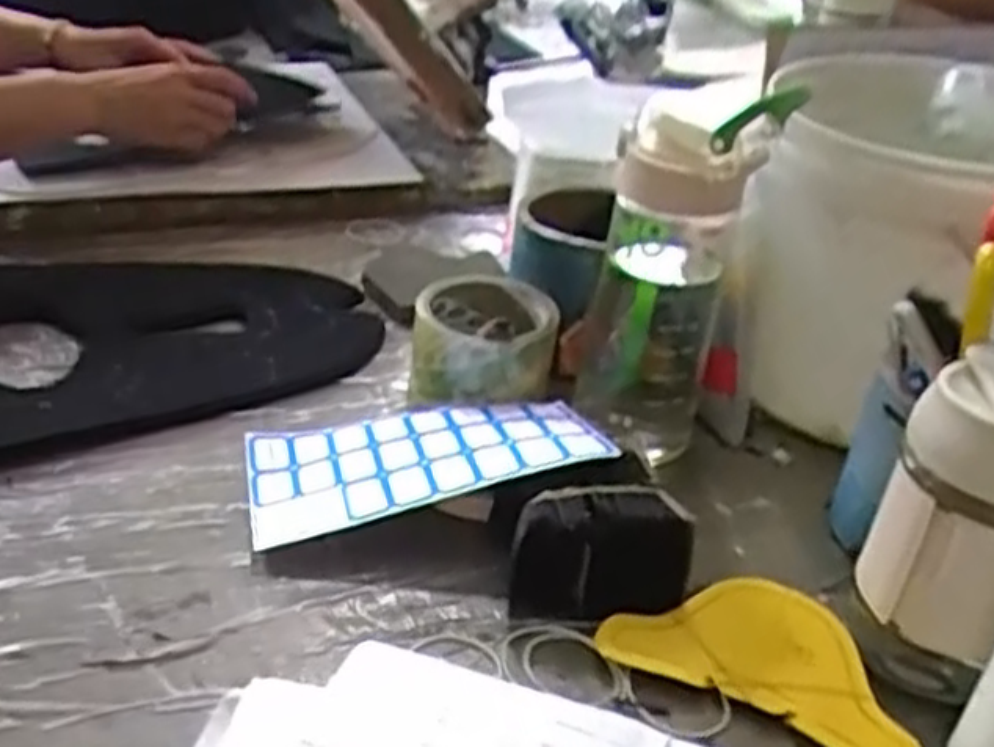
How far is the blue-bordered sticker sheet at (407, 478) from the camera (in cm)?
62.9
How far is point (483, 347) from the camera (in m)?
0.694
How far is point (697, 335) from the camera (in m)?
0.594
